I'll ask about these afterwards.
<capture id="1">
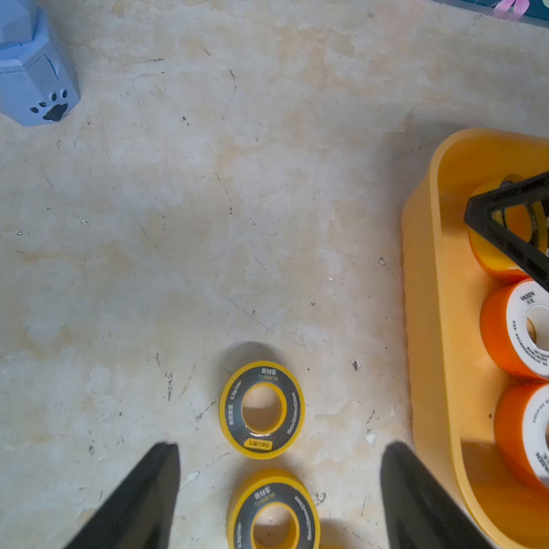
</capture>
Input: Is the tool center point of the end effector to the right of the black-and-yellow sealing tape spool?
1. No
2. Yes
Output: 2
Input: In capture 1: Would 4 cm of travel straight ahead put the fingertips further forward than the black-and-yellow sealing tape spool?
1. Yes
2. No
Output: 2
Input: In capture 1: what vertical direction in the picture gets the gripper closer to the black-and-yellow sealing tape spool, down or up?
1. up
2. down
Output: 2
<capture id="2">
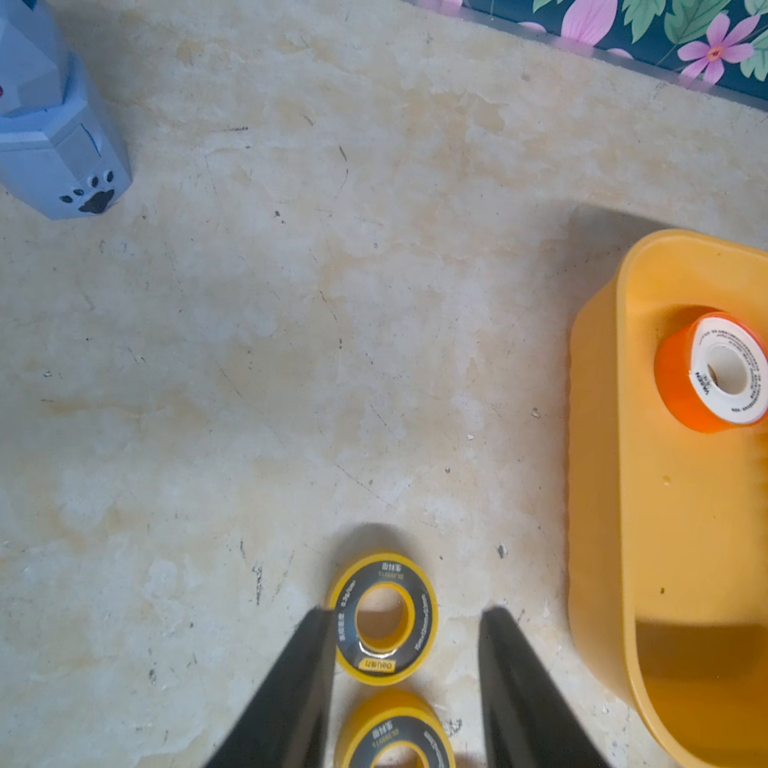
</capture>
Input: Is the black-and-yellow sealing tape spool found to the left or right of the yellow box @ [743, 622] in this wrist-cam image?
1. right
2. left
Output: 2
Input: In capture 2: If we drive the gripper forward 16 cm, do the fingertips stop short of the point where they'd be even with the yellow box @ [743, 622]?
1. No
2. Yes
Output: 1
